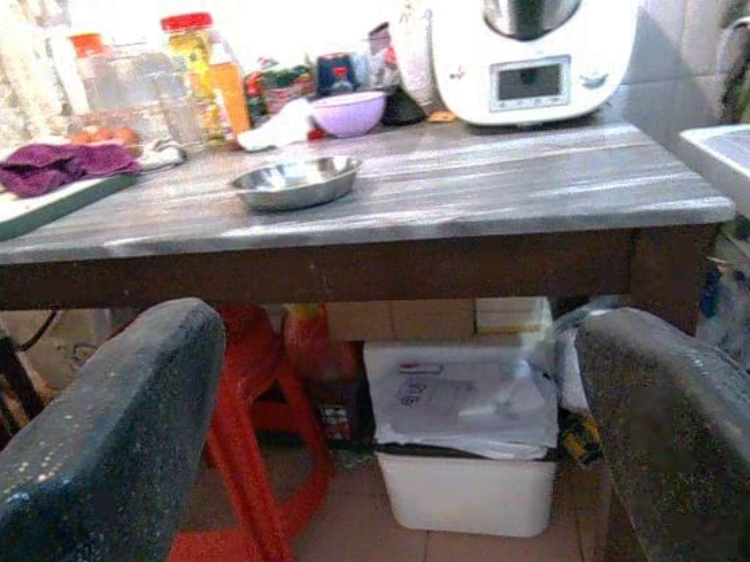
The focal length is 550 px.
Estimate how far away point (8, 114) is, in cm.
126.0
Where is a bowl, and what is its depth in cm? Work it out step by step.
Location: (344, 114)
Edge pixels: (316, 120), (382, 110)
Size in pixels = sqrt((382 - 316)**2 + (120 - 110)**2) = 67 px
Actual size ~ 11.9 cm
Depth = focal length * actual size / size in pixels = 550 * 11.9 / 67 = 97.7 cm
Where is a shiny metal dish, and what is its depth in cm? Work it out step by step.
Location: (302, 193)
Edge pixels: (236, 193), (355, 176)
Size in pixels = sqrt((355 - 236)**2 + (193 - 176)**2) = 120 px
Actual size ~ 12.8 cm
Depth = focal length * actual size / size in pixels = 550 * 12.8 / 120 = 58.7 cm
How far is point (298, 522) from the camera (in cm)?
101.8
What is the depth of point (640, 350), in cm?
8.2
